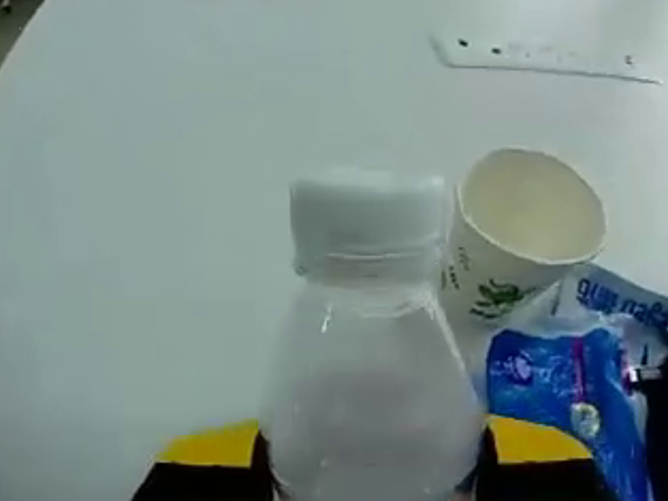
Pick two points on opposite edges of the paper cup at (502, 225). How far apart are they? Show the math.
True size ≈ 6.0 cm
Opposite edges: (468, 176), (544, 286)
Apparent size = √((544 - 468)² + (286 - 176)²) = 134 px
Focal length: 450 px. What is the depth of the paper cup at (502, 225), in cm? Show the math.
Distance = focal length × true size / apparent size = 450 × 6.0 / 134 = 20.1 cm
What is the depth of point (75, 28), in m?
0.371
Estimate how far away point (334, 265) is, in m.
0.068
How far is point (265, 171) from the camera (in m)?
0.287
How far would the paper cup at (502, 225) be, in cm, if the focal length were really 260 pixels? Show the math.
Distance = focal length × true size / apparent size = 260 × 6.0 / 134 = 11.6 cm
